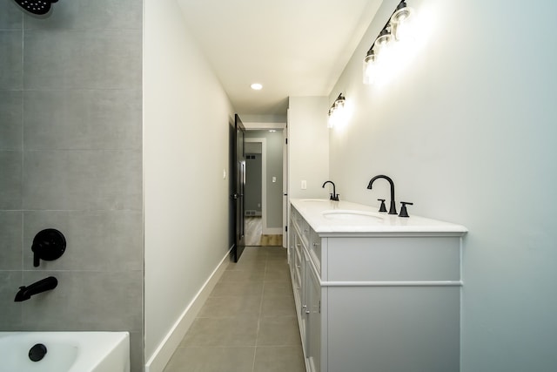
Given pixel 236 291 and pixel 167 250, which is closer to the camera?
pixel 167 250

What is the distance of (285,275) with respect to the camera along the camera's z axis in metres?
2.64

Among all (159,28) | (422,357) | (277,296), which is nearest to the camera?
(422,357)

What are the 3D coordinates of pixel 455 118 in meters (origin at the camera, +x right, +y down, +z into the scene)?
(0.76, -0.29, 0.93)

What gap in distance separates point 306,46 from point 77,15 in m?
1.65

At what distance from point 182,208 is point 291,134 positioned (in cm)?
197

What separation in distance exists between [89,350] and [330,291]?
1.15 metres

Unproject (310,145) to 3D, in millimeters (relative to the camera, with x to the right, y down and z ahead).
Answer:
(458, -577, 3123)

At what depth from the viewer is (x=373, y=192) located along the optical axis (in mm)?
1708

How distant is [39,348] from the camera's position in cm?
105

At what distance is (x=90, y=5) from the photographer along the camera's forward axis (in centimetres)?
113

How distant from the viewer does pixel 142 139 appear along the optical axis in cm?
114

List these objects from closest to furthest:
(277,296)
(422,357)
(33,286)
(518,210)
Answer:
(518,210)
(422,357)
(33,286)
(277,296)

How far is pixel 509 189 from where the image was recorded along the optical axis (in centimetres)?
71

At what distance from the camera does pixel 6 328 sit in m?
1.13

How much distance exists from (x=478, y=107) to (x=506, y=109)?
0.11m

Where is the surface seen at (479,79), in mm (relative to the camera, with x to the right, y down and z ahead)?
(756, -400, 816)

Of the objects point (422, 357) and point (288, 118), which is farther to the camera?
point (288, 118)

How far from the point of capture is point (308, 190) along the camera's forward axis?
3135 millimetres

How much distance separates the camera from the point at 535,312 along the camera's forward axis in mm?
645

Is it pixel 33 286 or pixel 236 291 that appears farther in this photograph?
pixel 236 291

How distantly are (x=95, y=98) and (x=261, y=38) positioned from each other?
55.9 inches

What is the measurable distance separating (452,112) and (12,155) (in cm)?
215
